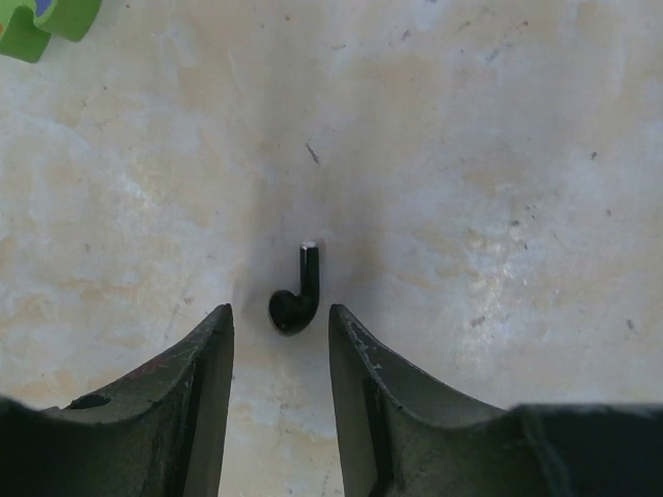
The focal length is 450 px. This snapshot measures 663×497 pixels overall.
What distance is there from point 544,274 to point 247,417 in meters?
0.11

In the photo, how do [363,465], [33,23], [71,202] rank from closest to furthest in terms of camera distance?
[363,465] → [33,23] → [71,202]

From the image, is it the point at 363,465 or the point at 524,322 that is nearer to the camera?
the point at 363,465

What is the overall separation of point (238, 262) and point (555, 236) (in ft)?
0.33

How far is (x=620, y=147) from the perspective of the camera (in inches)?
5.43

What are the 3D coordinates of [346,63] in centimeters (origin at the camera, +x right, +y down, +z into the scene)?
(0.4, -5.7, 13.9)

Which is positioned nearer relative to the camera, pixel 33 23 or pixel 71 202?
pixel 33 23

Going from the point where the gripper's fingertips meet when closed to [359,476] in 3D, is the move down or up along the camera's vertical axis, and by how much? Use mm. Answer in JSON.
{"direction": "down", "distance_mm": 20}

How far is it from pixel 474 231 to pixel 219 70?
9.6 centimetres

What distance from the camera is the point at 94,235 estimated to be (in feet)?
0.51

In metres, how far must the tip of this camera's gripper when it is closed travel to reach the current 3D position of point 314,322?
0.01

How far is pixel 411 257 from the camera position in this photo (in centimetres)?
14.8

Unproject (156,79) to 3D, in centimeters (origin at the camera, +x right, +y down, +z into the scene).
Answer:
(-5.8, -5.6, 14.4)

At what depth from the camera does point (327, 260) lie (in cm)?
15.1

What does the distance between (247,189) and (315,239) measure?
0.03 meters

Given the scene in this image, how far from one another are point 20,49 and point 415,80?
0.416 feet

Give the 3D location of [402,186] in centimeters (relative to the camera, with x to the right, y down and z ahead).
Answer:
(2.2, -1.9, 14.4)

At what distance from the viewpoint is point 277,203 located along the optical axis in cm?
14.8

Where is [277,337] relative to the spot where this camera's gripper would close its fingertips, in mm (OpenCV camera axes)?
(-3, 10, 9)

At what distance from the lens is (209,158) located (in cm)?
14.7

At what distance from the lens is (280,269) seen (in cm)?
15.3

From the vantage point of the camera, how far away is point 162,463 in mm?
58

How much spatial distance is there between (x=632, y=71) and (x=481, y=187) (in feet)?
0.17

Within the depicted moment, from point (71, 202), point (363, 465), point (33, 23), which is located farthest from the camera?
point (71, 202)

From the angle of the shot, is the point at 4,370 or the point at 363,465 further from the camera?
the point at 4,370

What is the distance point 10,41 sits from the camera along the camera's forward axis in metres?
0.13

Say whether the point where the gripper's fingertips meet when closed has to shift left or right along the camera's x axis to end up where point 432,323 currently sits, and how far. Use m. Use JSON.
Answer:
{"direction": "right", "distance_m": 0.050}
